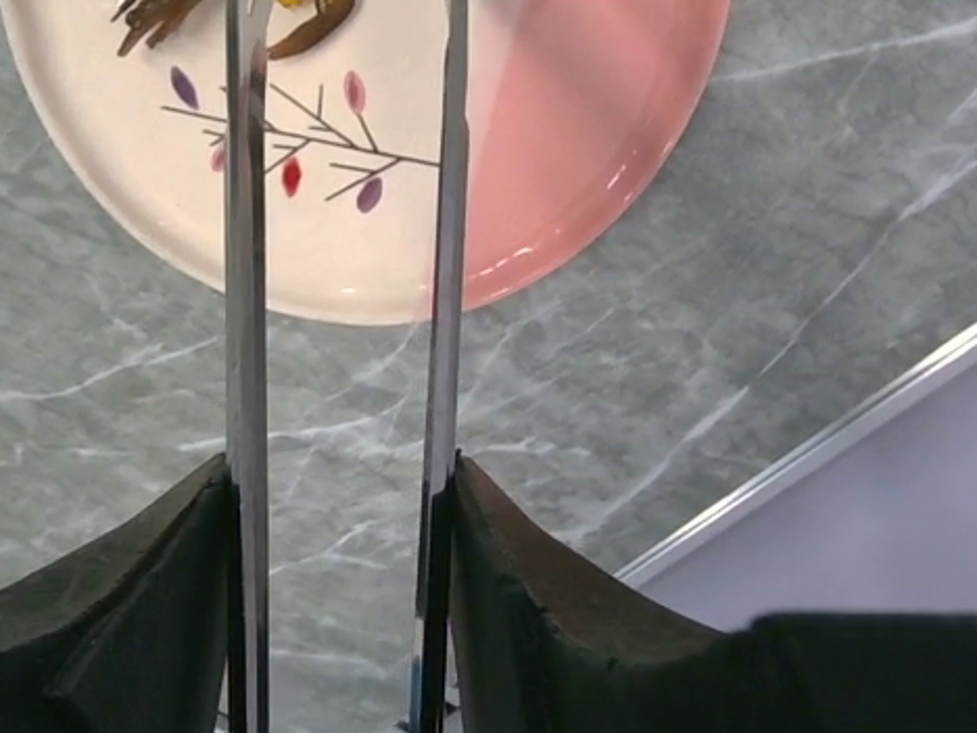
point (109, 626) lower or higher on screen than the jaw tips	lower
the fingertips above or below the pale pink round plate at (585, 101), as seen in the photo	below
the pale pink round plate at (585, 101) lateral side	right
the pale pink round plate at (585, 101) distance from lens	25 centimeters
